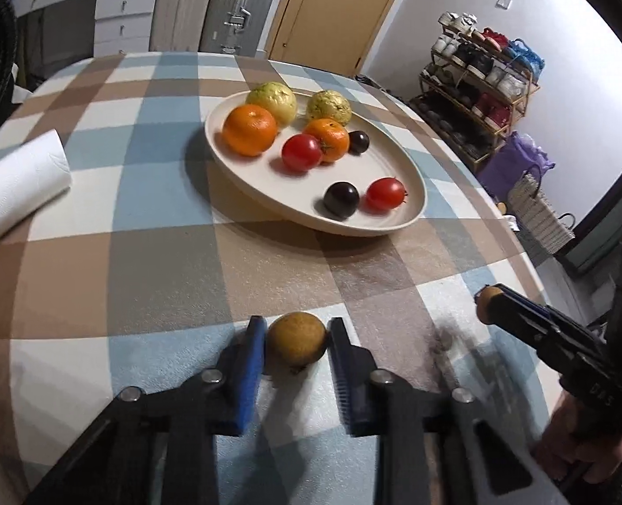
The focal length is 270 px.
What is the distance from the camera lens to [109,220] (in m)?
0.13

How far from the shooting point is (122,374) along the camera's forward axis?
0.302 feet

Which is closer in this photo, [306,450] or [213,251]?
[306,450]

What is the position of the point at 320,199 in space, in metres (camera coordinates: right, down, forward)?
(0.007, -0.040, 0.202)

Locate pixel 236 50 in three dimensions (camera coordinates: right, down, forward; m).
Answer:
(-0.434, -1.233, 1.268)

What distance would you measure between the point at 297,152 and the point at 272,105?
51 millimetres

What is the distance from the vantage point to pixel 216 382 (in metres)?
0.07

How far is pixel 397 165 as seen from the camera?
10.42 inches

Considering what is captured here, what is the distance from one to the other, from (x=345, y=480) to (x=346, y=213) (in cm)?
16.7

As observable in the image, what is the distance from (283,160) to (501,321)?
0.631 feet

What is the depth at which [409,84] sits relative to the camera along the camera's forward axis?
1932 millimetres

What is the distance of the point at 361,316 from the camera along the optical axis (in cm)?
15.9

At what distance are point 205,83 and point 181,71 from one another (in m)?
0.06

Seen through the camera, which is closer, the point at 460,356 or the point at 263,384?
the point at 263,384

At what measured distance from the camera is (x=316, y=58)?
6.739 feet

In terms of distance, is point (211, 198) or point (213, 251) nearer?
point (213, 251)

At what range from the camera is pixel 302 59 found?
2018mm

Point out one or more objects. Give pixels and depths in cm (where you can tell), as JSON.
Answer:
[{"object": "small brown round fruit", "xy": [297, 344], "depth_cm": 11.0}, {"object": "cream oval plate", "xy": [274, 182], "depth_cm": 19.3}, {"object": "checked tablecloth", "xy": [162, 259], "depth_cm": 13.2}, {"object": "white paper towel roll", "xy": [2, 197]}, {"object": "shoe rack", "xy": [475, 91], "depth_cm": 126.2}]
